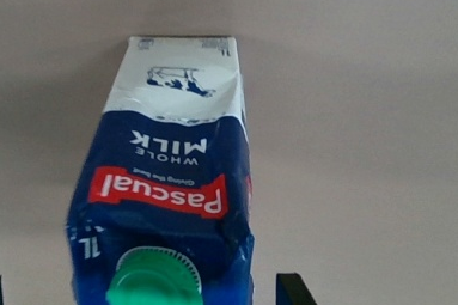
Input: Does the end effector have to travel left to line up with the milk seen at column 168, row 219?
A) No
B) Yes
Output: A
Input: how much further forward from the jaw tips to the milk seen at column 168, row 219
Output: 0.4 in
